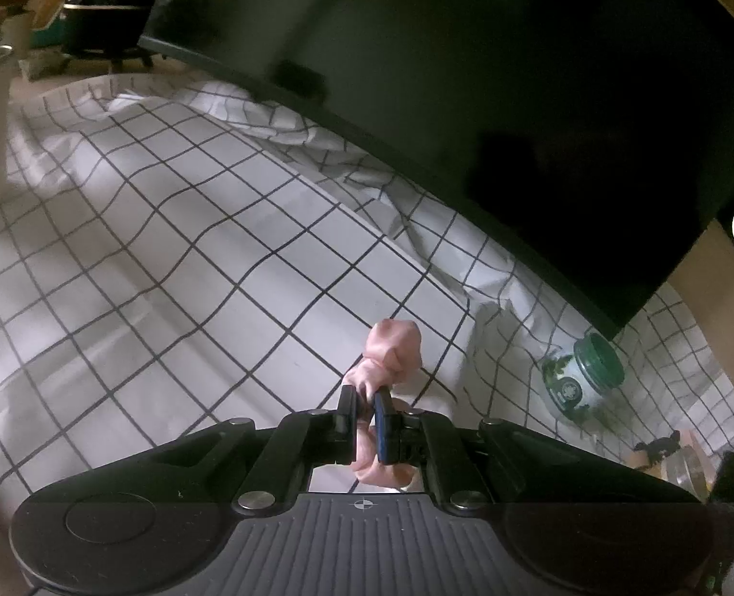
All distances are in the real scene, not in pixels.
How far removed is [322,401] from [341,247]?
0.124 metres

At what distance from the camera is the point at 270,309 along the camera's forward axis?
24.1cm

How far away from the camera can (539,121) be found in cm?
27.4

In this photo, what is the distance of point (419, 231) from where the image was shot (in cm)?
42.4

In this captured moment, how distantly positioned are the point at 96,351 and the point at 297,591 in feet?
0.695

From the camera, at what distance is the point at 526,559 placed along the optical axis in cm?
4.1

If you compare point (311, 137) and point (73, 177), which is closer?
point (73, 177)

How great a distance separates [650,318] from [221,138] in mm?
593

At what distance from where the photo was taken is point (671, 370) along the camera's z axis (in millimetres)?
410

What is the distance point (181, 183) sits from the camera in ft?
0.878

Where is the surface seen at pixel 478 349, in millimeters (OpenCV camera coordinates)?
(110, 51, 342)

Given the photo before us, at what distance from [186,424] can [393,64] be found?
0.350 meters

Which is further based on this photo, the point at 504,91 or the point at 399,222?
the point at 399,222

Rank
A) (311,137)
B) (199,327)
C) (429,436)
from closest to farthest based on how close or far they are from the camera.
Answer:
(429,436), (199,327), (311,137)

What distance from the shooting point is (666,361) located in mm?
407

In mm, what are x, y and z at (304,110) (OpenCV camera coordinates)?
(-67, -205, 353)

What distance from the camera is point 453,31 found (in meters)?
0.263
